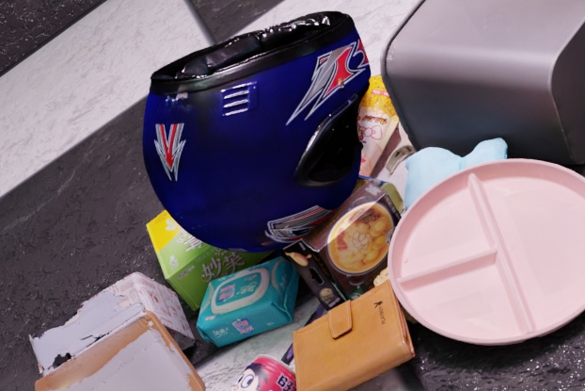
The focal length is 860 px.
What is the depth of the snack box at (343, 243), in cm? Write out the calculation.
Opposite edges: (308, 287), (402, 198)
Real size ≈ 14.8 cm
Size in the image = √((402 − 308)² + (287 − 198)²) = 129 px
Distance = focal length × real size ÷ size in the image = 860 × 14.8 ÷ 129 = 98.7 cm
